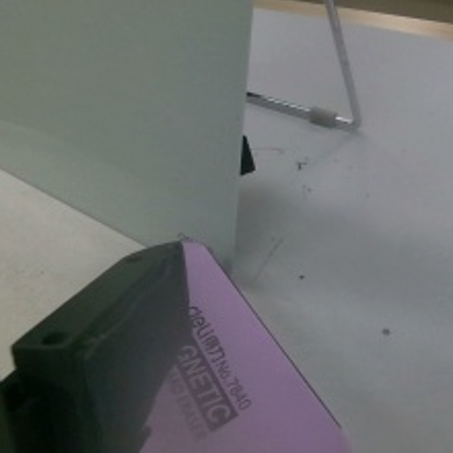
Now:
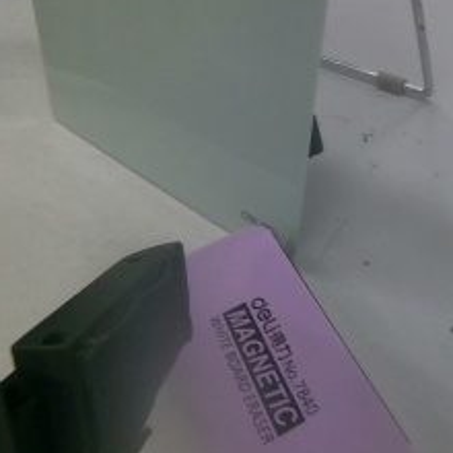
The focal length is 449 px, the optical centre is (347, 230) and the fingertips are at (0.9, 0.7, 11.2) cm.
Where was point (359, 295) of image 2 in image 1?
[294, 306]
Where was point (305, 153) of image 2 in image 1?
[236, 172]
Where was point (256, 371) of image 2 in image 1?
[189, 374]
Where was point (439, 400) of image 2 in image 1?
[373, 396]
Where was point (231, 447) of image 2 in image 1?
[163, 448]
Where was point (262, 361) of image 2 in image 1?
[195, 364]
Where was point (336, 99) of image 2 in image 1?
[271, 133]
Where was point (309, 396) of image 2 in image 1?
[242, 392]
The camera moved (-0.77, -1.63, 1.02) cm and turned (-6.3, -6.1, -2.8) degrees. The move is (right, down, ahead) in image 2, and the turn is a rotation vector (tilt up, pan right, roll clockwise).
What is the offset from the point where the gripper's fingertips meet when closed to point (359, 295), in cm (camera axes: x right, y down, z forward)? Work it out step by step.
In image 1: (294, 306)
Lens distortion: small
With the camera's turn undone = (294, 306) rotated by (6.3, 6.1, 2.8) degrees = (340, 254)
Shift in y = 254 − 295 = -41 px
Pixels from centre = 254 − 230 = 24 px
Depth = (focal length × move down − pixels from centre × move ahead) / shift = (449 × (-1.63) − 24 × 1.02) / (-41) = (-731.87 − 24.48) / (-41) = -756.35 / (-41) = 18.4 cm
Right of the camera = (x − centre x) × depth / focal length = (359 − 347) × 18.4 / 449 = 0.5 cm
Down from the camera = (y − centre y) × depth / focal length = (295 − 230) × 18.4 / 449 = 2.7 cm
Offset = (right, down, depth) − fingertips = (0.5, 2.7, 18.4) − (0.9, 0.7, 11.2) = (-0.4, 2.0, 7.2) cm
Between the fingers? no
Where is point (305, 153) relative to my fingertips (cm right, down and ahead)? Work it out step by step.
In image 1: (236, 172)
Lens distortion: small
With the camera's turn undone = (236, 172) rotated by (6.3, 6.1, 2.8) degrees = (288, 118)
Shift in y = 118 − 153 = -35 px
Pixels from centre = 118 − 230 = -112 px
Depth = (focal length × move down − pixels from centre × move ahead) / shift = (449 × (-1.63) − (-112) × 1.02) / (-35) = (-731.87 − (-114.24)) / (-35) = -617.63 / (-35) = 17.6 cm
Right of the camera = (x − centre x) × depth / focal length = (305 − 347) × 17.6 / 449 = -1.6 cm
Down from the camera = (y − centre y) × depth / focal length = (153 − 230) × 17.6 / 449 = -3.0 cm
Offset = (right, down, depth) − fingertips = (-1.6, -3.0, 17.6) − (0.9, 0.7, 11.2) = (-2.5, -3.7, 6.4) cm
Between the fingers? no
